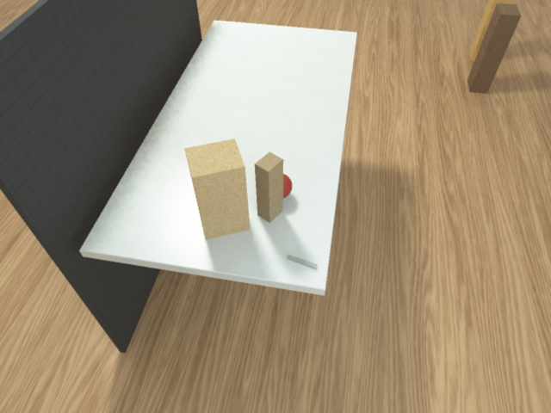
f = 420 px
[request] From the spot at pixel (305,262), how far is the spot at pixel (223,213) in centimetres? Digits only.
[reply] 22.6
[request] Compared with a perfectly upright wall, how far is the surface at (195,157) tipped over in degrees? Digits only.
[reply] 90
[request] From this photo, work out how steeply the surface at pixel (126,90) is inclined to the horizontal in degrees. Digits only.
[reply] 90
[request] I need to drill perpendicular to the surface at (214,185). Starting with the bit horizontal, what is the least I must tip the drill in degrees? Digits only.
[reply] 0
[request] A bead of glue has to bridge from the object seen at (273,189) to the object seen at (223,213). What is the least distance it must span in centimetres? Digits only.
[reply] 2.9
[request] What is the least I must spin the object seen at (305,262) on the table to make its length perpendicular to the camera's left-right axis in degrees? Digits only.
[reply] 66
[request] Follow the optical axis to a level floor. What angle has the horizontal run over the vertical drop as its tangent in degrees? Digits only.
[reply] 40
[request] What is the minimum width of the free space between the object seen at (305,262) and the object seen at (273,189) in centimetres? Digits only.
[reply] 11.0
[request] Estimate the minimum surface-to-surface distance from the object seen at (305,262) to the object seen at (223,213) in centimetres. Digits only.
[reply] 12.5
